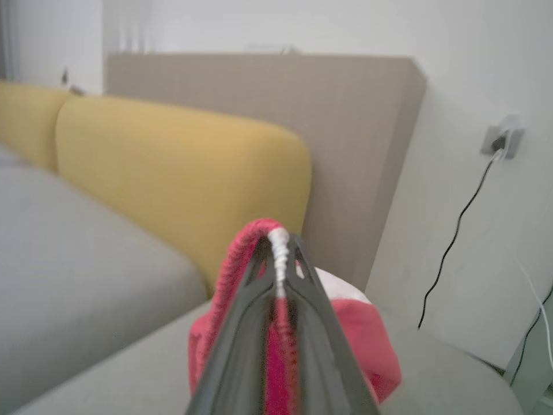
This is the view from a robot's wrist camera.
<question>How far is the yellow backrest @ column 169, row 173 from me, looking through this camera? [mm] A rough figure will do. Say it as you would aloud.</question>
<answer>Seven hundred seventy-seven millimetres.</answer>
<question>Which is the more distant of the spot at pixel column 395, row 193 and the spot at pixel column 385, row 74?</question>
<answer>The spot at pixel column 395, row 193.</answer>
<question>How much farther into the scene does the spot at pixel column 388, row 25 lie than the spot at pixel column 531, row 220? [mm] A rough figure will do. Say it as you would aloud.</question>
<answer>One hundred thirty-seven millimetres.</answer>
<question>Would you say the spot at pixel column 378, row 194 lies more than 1000 millimetres from where the camera is?</question>
<answer>No.</answer>
